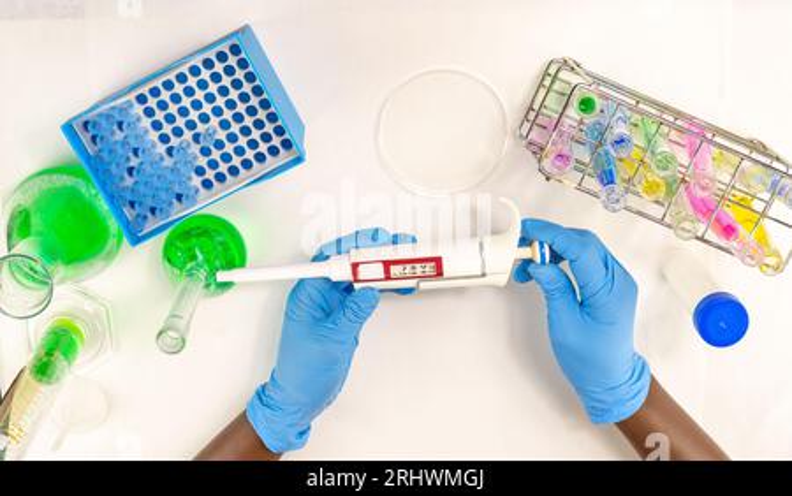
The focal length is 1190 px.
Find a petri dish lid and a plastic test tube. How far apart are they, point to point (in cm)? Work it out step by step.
Petri dish lid: pixel (442, 132), depth: about 77.7 cm
Plastic test tube: pixel (706, 301), depth: about 73.8 cm
Difference in the image plane: about 19.5 cm
Depth difference = 77.7 - 73.8 = 3.9 cm
Distance = sqrt(difference in the image plane^2 + depth difference^2) = sqrt(19.5^2 + 3.9^2) = 19.9 cm
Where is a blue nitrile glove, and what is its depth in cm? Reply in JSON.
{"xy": [315, 349], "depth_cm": 74.6}
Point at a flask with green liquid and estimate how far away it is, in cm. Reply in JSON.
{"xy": [196, 269], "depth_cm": 75.9}
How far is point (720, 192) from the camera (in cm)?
73.4
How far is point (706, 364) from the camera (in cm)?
79.3
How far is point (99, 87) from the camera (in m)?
0.770
